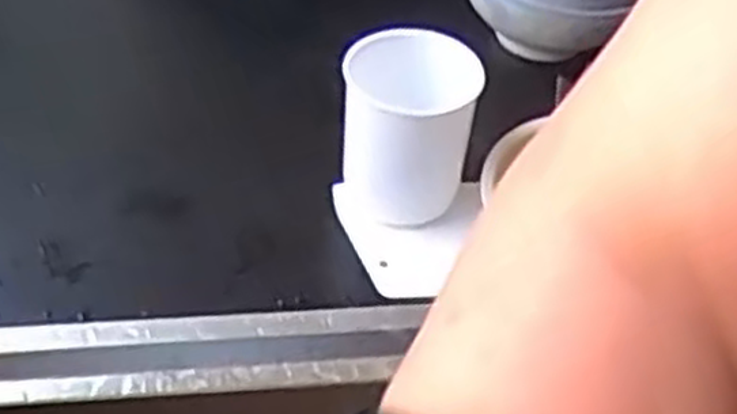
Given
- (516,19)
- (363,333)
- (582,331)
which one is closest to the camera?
(582,331)

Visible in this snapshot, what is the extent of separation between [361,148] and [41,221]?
172mm

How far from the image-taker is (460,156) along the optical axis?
0.529m

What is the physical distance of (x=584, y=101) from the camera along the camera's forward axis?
0.254 meters

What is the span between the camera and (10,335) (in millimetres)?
464

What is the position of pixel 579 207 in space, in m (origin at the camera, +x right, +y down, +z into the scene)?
(0.049, 0.000, 0.236)

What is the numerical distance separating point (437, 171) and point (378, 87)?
6.4 cm

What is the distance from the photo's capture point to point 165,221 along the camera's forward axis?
21.33 inches

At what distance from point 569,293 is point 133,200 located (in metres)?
0.358

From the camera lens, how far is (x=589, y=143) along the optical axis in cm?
24.3

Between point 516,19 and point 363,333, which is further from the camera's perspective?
point 516,19

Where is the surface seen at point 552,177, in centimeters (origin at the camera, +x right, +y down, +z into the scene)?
(4.5, -0.7, 24.8)

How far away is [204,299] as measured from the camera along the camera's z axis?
1.615ft

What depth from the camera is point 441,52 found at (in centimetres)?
51.2

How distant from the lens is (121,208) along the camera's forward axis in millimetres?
541

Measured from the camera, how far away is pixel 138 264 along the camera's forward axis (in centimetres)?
51.2

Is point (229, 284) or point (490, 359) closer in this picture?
point (490, 359)

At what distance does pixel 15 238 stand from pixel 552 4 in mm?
320

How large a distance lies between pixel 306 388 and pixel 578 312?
27.3cm

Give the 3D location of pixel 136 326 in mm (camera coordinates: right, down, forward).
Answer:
(-109, 57, 473)

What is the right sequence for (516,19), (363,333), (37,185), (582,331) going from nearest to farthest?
(582,331) → (363,333) → (37,185) → (516,19)

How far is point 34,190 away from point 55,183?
0.012m

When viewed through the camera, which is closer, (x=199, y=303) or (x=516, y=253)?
(x=516, y=253)
